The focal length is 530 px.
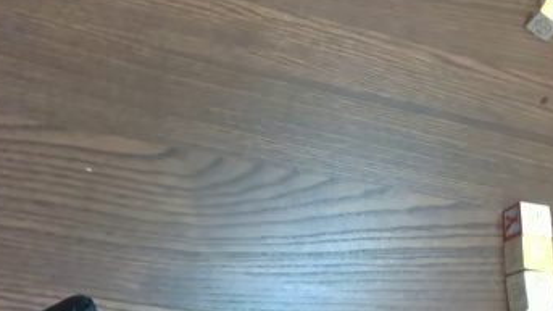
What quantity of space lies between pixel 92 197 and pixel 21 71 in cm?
11.7

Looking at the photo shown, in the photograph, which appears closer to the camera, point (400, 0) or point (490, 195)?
point (490, 195)

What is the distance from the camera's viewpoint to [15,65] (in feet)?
1.450

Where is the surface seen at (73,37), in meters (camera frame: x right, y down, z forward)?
(-0.163, -0.097, 0.458)

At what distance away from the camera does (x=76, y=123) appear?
1.416ft

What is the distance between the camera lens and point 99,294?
0.388 meters

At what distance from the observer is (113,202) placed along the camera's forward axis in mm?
413

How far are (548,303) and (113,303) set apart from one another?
1.091ft

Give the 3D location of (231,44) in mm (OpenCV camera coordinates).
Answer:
(-38, -100, 481)

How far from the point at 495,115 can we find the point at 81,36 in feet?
1.264

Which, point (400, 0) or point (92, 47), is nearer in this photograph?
point (92, 47)

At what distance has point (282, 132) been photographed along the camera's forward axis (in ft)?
1.496

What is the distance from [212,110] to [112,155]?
0.085m

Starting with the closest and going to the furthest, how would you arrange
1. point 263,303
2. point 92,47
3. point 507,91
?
point 263,303 < point 92,47 < point 507,91

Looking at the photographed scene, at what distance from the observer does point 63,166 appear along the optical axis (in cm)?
41.8

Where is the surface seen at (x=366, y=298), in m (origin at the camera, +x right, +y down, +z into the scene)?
(0.072, 0.114, 0.413)

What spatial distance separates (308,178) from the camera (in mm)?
444

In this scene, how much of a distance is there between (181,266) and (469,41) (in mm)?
365

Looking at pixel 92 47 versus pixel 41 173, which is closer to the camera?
pixel 41 173

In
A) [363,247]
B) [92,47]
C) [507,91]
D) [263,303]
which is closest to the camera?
[263,303]

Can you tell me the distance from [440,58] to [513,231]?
0.622 feet

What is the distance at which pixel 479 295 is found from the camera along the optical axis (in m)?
0.428

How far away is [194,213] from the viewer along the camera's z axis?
0.419 meters
